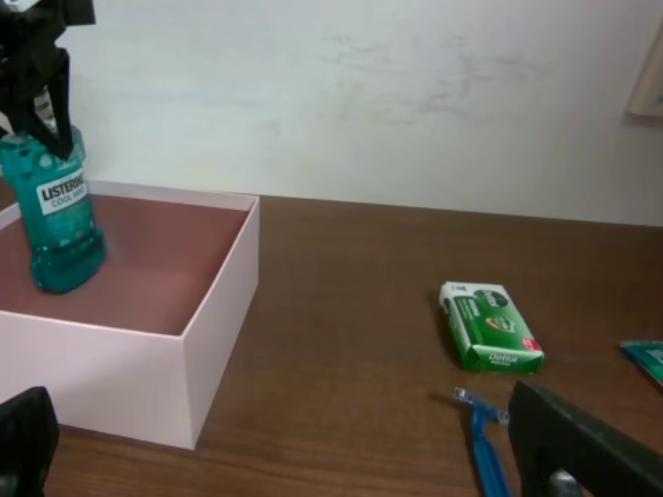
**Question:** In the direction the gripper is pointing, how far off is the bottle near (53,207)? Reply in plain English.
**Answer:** 26.7 cm in the pointing direction.

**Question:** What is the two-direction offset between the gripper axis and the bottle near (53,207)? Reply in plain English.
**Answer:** Move the gripper 17.7 cm left and 4.9 cm down.

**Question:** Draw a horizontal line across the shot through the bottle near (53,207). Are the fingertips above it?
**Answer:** No.

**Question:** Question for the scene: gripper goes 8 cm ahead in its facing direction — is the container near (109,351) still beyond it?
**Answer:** yes

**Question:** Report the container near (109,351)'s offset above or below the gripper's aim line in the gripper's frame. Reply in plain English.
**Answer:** Go 8.4 cm down.

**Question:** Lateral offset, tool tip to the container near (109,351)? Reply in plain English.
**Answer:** 9.0 cm left.

